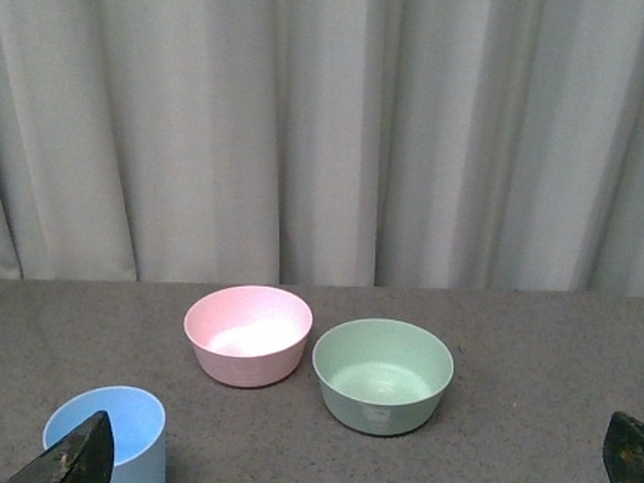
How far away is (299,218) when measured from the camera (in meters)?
0.708

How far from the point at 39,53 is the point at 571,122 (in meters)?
0.540

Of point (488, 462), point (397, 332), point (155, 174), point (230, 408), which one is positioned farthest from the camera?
point (155, 174)

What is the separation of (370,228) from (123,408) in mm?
365

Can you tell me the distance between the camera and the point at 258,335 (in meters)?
0.608

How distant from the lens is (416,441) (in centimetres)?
48.1

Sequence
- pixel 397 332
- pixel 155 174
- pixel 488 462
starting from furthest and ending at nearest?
pixel 155 174 > pixel 397 332 > pixel 488 462

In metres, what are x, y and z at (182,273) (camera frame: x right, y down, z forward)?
(-0.170, 0.040, 0.721)

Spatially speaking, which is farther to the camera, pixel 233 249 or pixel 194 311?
pixel 233 249

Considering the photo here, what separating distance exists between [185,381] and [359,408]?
177 mm

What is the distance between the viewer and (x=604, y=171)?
660 mm

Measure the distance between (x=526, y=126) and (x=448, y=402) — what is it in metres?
0.335

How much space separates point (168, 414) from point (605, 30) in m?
0.547

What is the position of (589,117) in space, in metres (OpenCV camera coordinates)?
(0.276, -0.127, 0.640)

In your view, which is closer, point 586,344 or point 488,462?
point 488,462

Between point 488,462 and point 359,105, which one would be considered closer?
point 488,462

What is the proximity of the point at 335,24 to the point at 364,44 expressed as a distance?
0.108ft

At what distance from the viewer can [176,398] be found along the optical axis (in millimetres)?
523

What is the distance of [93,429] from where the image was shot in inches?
3.46

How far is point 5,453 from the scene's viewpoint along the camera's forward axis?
1.501 feet

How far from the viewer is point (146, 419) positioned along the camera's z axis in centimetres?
41.0

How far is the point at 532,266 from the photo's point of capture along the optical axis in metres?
0.740

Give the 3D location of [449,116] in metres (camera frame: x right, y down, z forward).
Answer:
(0.134, -0.131, 0.648)
